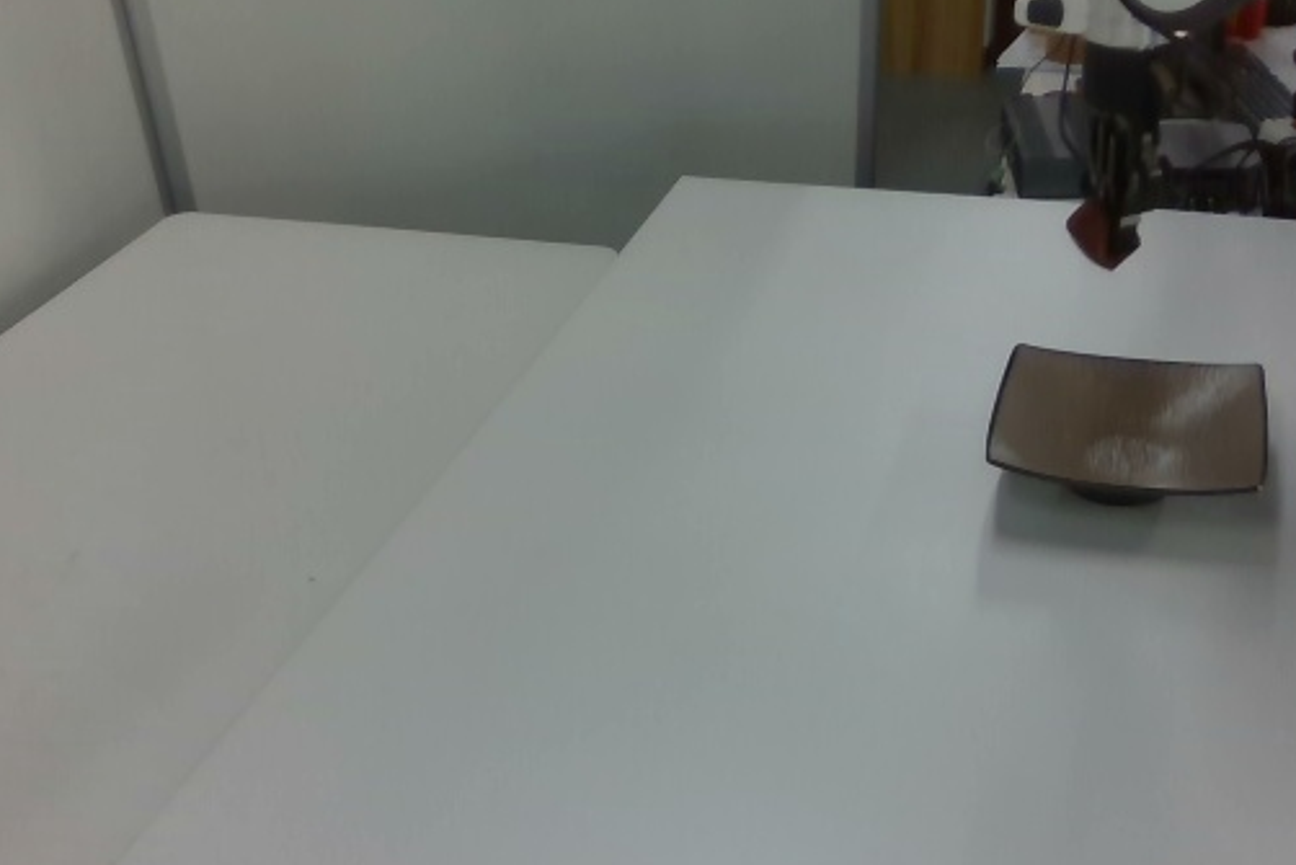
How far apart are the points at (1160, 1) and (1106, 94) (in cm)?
17.5
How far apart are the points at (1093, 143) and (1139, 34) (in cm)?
14.7
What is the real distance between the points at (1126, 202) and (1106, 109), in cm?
7.7
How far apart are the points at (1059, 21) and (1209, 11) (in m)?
0.188
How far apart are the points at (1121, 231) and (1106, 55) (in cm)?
15.0
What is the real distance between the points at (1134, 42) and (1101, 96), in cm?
5.4
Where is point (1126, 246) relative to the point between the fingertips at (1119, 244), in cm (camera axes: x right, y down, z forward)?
0.0, 0.6, -1.8
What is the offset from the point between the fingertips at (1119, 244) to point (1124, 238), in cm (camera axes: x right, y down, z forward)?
-0.4, 0.1, -2.4
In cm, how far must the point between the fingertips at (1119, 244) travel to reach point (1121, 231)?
3.0
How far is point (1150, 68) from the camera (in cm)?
119.2
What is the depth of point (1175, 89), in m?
1.204
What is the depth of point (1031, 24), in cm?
121.7
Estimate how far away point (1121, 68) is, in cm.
118.6
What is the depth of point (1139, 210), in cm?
125.9
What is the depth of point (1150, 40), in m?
1.161
